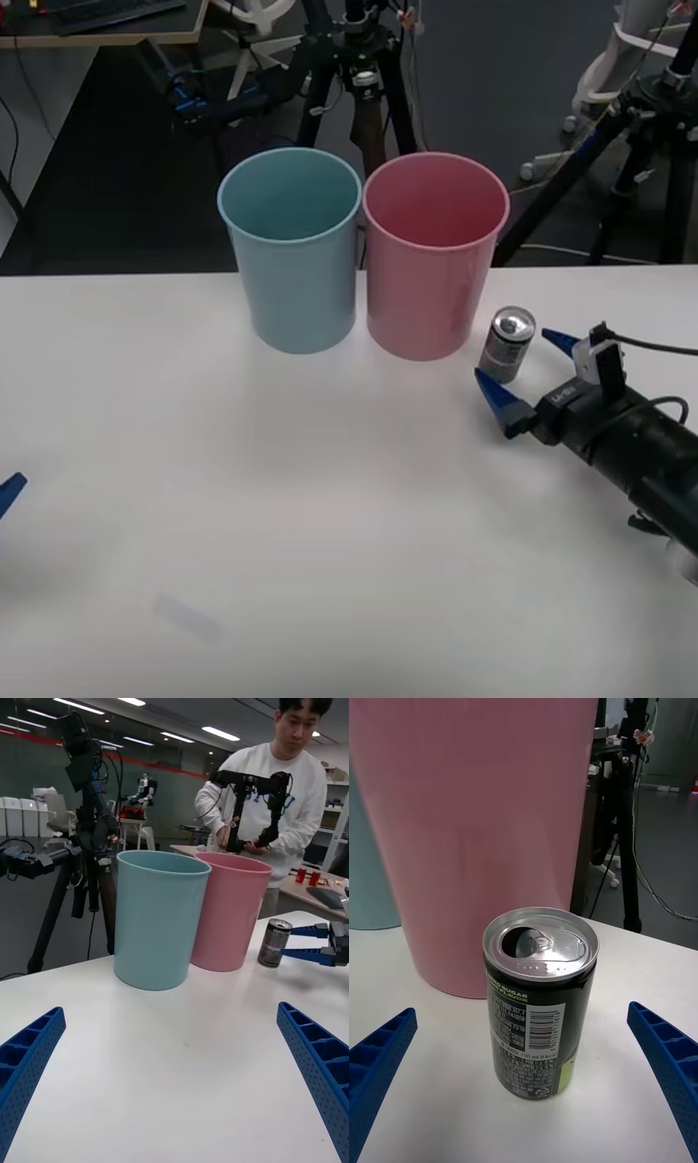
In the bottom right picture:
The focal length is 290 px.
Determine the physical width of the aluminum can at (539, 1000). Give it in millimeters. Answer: 47
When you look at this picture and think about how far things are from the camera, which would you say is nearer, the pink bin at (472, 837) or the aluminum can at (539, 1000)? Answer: aluminum can
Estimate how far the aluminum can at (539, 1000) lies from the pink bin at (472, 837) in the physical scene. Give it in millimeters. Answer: 92
